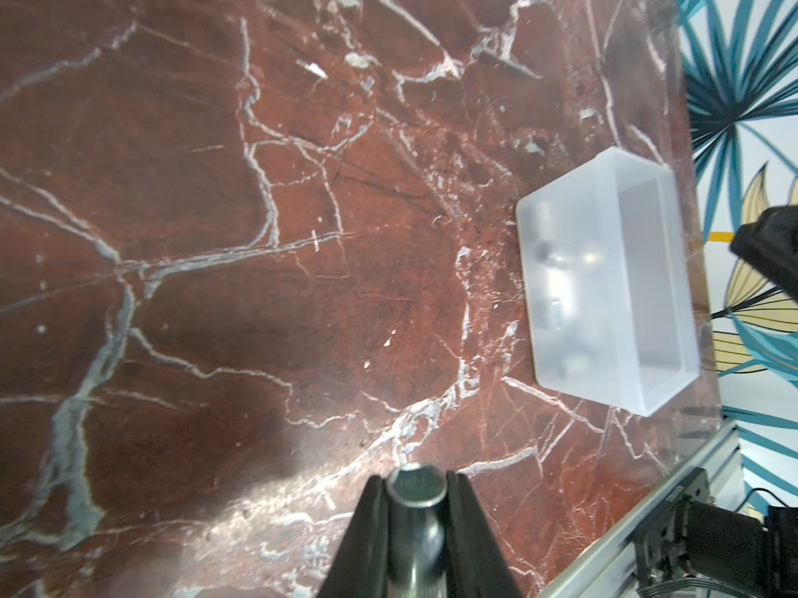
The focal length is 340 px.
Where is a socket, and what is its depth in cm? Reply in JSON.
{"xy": [415, 527], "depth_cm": 7.4}
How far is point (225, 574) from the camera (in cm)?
12.5
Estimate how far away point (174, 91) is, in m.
0.128
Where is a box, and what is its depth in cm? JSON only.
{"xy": [559, 290], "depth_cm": 22.2}
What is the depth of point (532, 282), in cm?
23.9
